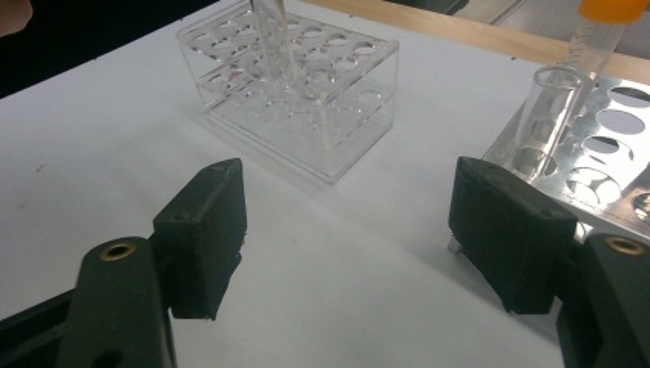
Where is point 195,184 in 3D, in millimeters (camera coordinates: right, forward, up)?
(-33, 85, 0)

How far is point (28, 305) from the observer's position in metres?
0.197

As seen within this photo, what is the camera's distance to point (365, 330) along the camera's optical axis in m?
0.174

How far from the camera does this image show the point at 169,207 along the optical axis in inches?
2.93

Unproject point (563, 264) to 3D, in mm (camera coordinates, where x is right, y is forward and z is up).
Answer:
(50, 69, -17)

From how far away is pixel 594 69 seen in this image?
144 mm

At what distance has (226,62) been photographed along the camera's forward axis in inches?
9.23

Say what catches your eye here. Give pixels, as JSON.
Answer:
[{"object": "clear rack", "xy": [299, 98]}]

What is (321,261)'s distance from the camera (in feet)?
0.664

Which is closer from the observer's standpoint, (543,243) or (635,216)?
(543,243)

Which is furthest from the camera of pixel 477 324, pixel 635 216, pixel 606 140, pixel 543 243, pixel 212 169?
pixel 477 324

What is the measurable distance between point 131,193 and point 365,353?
0.665ft

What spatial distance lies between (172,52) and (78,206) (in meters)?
0.228

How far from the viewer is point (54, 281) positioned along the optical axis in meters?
0.207

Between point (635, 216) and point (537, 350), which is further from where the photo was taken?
point (537, 350)

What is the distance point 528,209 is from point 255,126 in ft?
0.765

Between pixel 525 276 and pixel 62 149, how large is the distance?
0.356m

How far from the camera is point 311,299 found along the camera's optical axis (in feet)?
0.615
